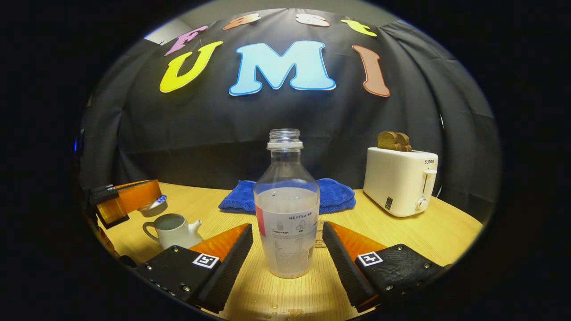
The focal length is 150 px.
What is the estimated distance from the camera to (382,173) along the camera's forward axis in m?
0.28

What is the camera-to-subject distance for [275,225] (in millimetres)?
98

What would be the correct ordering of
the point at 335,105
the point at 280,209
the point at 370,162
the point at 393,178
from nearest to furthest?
the point at 280,209, the point at 393,178, the point at 370,162, the point at 335,105

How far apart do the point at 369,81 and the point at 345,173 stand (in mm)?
405

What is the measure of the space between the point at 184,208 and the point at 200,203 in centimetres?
5.5

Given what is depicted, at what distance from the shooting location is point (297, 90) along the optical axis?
38.1cm

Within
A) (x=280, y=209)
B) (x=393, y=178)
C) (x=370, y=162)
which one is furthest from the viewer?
(x=370, y=162)

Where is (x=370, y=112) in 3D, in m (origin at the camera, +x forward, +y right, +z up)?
(0.393, 0.289, 0.203)

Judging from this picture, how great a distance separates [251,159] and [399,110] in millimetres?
608

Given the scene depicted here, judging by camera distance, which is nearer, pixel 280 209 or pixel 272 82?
pixel 280 209

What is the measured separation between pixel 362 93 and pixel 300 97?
0.22 metres

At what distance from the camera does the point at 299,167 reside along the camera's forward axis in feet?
0.36

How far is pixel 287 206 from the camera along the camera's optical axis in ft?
0.31

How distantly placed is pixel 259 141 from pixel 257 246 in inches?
12.55

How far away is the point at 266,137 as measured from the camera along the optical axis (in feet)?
1.34

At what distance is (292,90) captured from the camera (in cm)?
38.1

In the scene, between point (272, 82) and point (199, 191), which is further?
point (199, 191)

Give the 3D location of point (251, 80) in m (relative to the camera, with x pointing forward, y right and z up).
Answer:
(0.373, -0.112, 0.310)

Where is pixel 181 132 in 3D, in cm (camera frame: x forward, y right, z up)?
(40.2, -38.1, 13.3)

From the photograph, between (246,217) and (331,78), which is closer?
(246,217)

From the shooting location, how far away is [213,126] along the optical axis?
401 mm

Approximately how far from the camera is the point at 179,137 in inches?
16.02

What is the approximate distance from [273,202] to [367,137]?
1.445 ft
